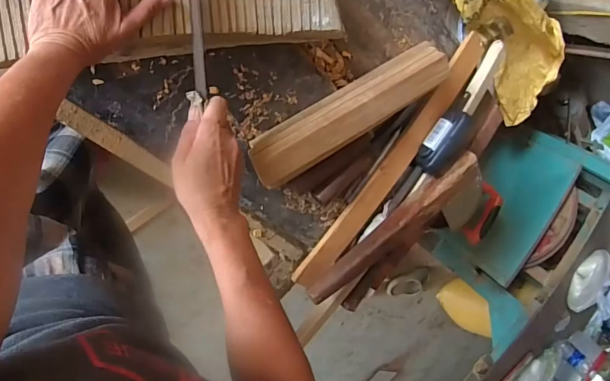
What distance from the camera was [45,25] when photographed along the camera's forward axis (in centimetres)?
31.4

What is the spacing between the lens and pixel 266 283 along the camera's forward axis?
41.9 cm

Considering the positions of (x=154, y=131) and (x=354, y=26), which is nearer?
(x=154, y=131)

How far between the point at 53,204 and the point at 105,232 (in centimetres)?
24.0

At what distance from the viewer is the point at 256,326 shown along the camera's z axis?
1.309 ft

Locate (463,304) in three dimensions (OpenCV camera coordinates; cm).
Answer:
(93.9, 64.7, 237.0)

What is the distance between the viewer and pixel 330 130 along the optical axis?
0.516 meters

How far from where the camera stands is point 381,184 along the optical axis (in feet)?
2.116

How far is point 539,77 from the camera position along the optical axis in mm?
1272

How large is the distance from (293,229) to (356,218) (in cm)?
10.1

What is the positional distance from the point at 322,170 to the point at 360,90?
0.111m

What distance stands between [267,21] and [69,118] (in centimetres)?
26.7

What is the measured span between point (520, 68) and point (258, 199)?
111.8 centimetres

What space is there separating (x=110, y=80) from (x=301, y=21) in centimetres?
21.7

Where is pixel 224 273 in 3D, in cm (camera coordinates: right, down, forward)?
(-7.6, 8.0, 40.8)

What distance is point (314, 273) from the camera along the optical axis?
0.647 metres

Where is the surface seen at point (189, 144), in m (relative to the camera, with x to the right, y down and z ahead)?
(-0.112, -0.045, 0.413)

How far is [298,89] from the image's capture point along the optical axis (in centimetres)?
52.9

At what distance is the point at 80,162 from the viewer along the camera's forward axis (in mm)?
588
